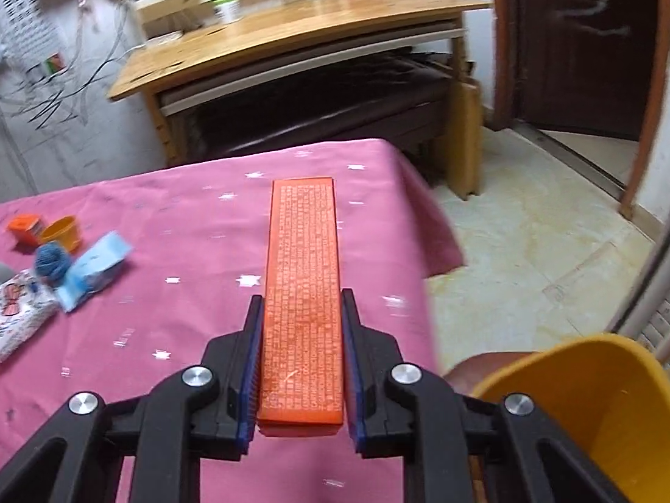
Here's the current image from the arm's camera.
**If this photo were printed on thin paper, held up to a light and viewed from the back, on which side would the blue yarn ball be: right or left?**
right

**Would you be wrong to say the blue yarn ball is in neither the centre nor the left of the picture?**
yes

